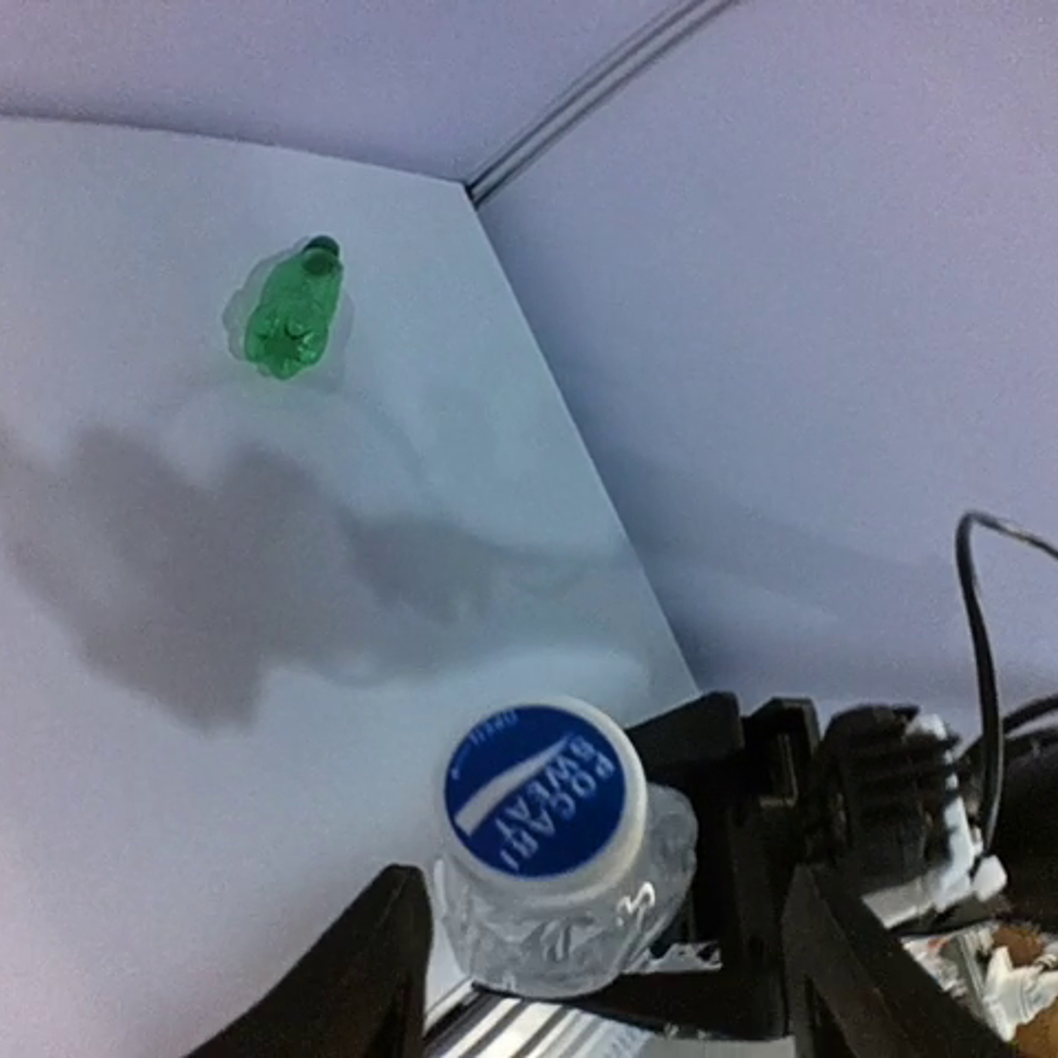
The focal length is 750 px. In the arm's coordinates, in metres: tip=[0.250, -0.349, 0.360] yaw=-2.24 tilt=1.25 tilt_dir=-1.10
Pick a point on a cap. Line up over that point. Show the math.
Cap: at (545, 781)
Spot straight below the gripper: (50, 876)
Offset right in the image ≈ -0.014 m (as if seen from straight overhead; perspective puts the point's pixel right of the landing spot)
Offset up in the image ≈ 0.016 m
Image right, in the arm's axes = (cos(yaw), sin(yaw)) = (cos(-2.24), sin(-2.24)) = (-0.620, -0.784)
Image up, in the arm's axes = (-sin(yaw), cos(yaw)) = (0.784, -0.620)
Move = offset right × image right + offset up × image up = -0.014 × (-0.620, -0.784) + 0.016 × (0.784, -0.620) = (0.021, 0.001) m
Target = tip + move = (0.250, -0.349) + (0.021, 0.001) = (0.271, -0.348) m
Distance to move = √(0.021² + 0.001²) = 0.021 m
Already lined up (within 0.02 m)? 0.021 ≥ 0.02, so no
